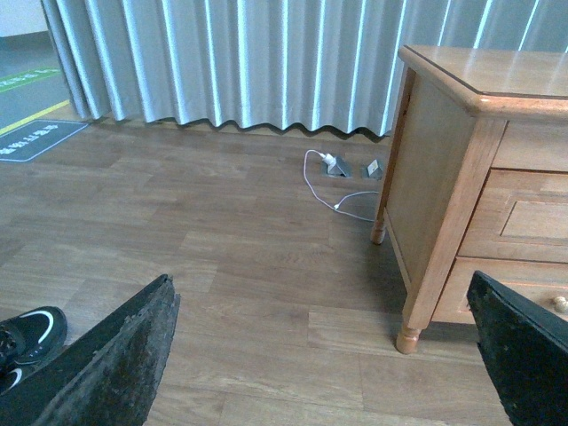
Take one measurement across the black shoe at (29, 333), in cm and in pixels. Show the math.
Actual size ~ 10.0 cm
Edges: (23, 313), (38, 362)
Apparent size = sqrt((38 - 23)**2 + (362 - 313)**2) = 51 px
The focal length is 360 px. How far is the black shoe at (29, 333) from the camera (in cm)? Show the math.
Depth = focal length * actual size / apparent size = 360 * 10.0 / 51 = 70.6 cm
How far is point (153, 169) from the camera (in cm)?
140.1
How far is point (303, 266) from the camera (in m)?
0.94
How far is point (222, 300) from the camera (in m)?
0.84
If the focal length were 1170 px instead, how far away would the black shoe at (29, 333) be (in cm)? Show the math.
Depth = focal length * actual size / apparent size = 1170 * 10.0 / 51 = 229.4 cm
